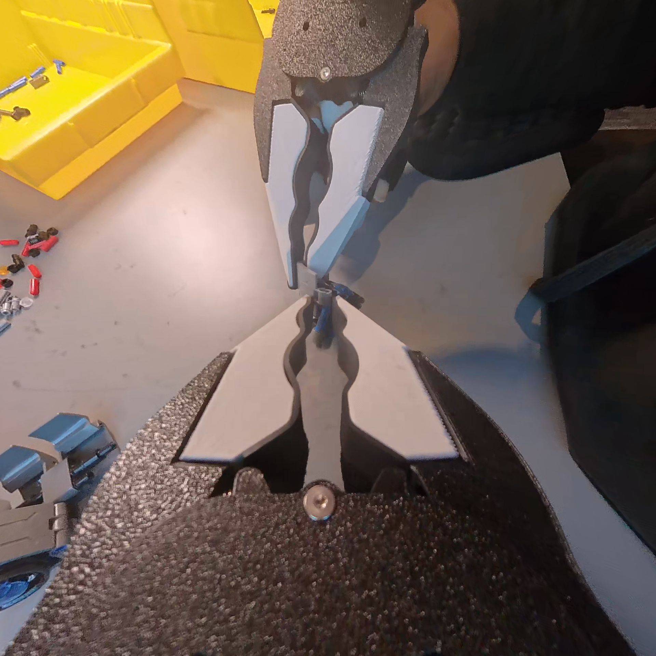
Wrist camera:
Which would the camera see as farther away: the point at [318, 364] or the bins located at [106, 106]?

bins located at [106, 106]

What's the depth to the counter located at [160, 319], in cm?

21.2

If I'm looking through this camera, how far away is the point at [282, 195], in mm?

163

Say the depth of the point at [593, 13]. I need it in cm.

18.4

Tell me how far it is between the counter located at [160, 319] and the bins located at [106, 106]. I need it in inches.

8.9

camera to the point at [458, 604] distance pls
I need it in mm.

41

